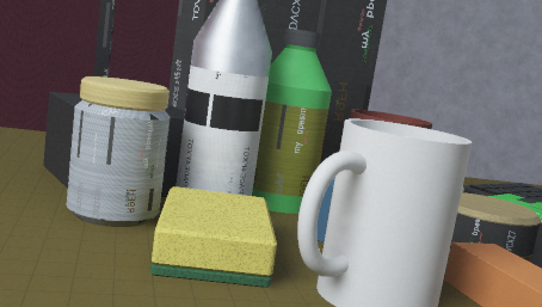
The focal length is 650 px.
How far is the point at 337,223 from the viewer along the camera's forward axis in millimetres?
360

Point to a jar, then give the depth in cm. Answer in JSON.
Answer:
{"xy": [118, 152], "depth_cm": 42.8}

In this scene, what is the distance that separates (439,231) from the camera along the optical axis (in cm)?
34.6

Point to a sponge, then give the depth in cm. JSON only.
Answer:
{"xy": [214, 238], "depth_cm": 36.3}

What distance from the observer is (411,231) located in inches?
13.35

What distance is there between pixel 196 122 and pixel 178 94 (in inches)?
5.00

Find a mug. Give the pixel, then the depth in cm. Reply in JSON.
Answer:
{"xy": [385, 219], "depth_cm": 34.0}

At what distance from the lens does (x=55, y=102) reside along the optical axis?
0.556 meters

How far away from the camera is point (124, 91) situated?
1.390 ft

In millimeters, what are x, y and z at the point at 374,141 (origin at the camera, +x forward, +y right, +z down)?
(339, 54, -6)

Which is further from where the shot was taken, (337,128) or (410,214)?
(337,128)

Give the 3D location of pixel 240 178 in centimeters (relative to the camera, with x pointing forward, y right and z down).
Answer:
(49.4, -2.3, 1.9)

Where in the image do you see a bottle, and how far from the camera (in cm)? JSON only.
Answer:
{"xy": [291, 123], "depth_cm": 53.3}

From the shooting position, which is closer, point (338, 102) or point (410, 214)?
point (410, 214)

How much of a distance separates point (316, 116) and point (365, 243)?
0.210 metres

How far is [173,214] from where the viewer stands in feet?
1.287

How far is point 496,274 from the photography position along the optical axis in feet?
1.249

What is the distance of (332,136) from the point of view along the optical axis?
26.71 inches

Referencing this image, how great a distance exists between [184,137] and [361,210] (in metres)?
0.195
